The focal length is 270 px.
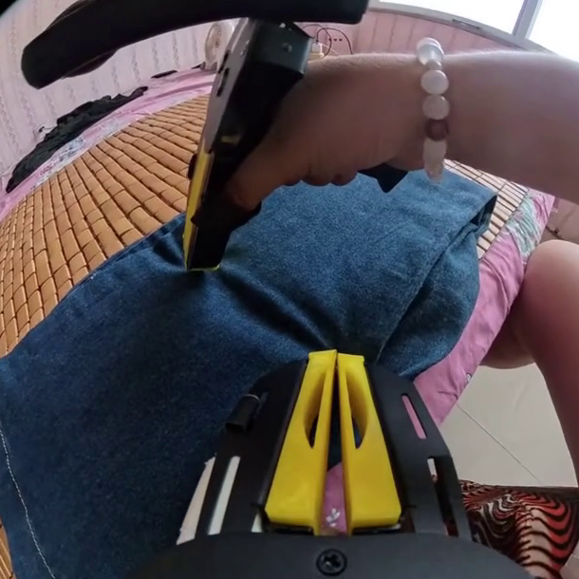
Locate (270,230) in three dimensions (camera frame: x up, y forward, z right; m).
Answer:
(0.062, 0.283, -0.021)

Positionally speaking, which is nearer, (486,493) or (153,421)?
(153,421)

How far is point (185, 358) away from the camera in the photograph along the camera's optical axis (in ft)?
0.681

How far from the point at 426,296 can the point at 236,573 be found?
242 mm

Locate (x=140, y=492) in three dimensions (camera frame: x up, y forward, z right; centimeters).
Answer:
(-13.3, 14.1, -11.6)

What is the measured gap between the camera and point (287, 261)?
0.257 meters

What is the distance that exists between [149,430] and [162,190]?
37.3 centimetres

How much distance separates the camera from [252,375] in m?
0.197

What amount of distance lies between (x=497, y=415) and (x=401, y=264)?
0.970 m

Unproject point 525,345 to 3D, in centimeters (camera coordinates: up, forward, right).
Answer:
(-7.0, 31.1, 37.3)

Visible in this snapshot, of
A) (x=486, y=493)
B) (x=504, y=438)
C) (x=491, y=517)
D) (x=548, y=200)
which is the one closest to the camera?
(x=491, y=517)

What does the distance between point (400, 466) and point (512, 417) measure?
1.153 meters

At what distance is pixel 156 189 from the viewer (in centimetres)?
41.9

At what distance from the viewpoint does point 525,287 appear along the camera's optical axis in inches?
12.17

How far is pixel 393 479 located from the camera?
0.184ft

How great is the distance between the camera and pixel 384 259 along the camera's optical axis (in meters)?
0.252

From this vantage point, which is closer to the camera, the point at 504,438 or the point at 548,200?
the point at 548,200

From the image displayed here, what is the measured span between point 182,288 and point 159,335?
49 mm

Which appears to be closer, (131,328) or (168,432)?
(168,432)

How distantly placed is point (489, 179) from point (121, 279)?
606 mm

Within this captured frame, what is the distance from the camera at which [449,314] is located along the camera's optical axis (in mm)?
215

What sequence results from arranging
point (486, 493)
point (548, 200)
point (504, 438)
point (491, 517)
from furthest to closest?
point (504, 438) > point (548, 200) > point (486, 493) > point (491, 517)

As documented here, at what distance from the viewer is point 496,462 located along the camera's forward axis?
62.3 centimetres
